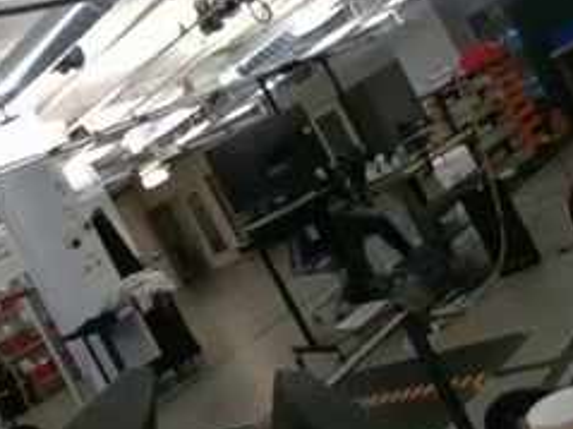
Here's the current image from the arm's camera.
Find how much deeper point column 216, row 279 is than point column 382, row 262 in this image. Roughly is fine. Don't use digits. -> one hundred sixty-six centimetres
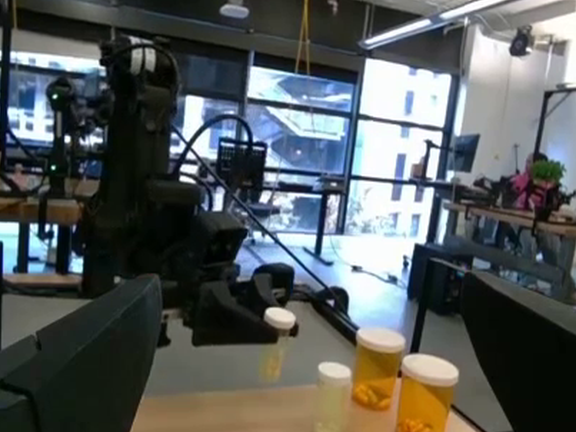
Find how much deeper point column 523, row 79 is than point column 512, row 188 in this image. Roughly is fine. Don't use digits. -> one hundred fourteen centimetres
